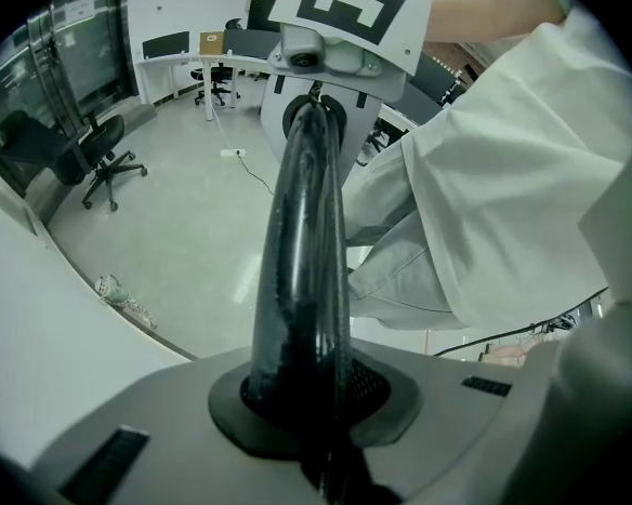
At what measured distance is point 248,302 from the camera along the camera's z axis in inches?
33.61

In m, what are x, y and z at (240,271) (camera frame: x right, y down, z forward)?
(-0.442, 0.114, 0.902)

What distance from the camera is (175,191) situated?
3.042 ft

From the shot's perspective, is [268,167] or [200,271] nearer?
[200,271]

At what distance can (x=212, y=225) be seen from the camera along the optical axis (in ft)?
3.092

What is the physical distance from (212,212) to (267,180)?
1.674 feet

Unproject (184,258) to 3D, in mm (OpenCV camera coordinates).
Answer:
(-775, 35, 804)

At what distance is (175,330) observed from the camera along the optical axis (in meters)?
0.647

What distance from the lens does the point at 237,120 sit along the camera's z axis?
4.664ft

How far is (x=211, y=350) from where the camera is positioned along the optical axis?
0.681 metres

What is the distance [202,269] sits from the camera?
82.4cm

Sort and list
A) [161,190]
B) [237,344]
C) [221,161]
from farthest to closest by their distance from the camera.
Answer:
[221,161]
[161,190]
[237,344]

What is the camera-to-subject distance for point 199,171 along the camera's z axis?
1.052 m

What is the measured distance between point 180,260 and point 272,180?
899 millimetres

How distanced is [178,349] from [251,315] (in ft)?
1.448

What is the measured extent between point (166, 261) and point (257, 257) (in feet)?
1.849

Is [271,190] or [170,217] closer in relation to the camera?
[170,217]

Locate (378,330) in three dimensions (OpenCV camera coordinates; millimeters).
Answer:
(445, 550, 1060)

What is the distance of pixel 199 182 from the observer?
1.020m

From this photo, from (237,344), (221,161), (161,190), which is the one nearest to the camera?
(237,344)

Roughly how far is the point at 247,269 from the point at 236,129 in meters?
1.505

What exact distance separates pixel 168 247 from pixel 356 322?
1302 mm

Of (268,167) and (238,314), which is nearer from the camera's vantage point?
(238,314)
